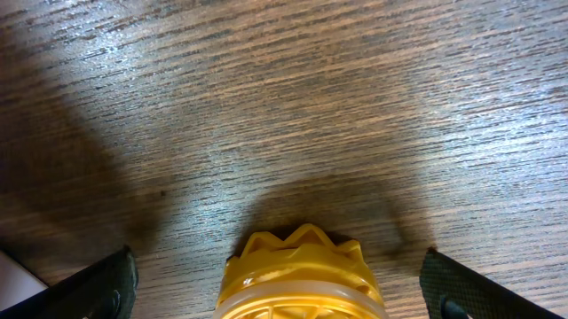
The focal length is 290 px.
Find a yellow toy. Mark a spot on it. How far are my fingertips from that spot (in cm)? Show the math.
Where the fingertips would meet: pixel (280, 264), depth ≈ 9.5 cm
Yellow toy: pixel (298, 277), depth ≈ 7.1 cm
Ahead = object depth − fingertip depth = 7.1 − 9.5 = -2.4 cm
Right of the fingertips ≈ 0.4 cm
Down from the fingertips ≈ -0.5 cm
Straight-line distance = √(ahead² + right² + down²) = √((-2.4)² + 0.4² + (-0.5)²) = 2.5 cm
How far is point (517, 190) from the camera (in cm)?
8.0
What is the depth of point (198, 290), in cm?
10.4
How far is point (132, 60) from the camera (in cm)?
6.4
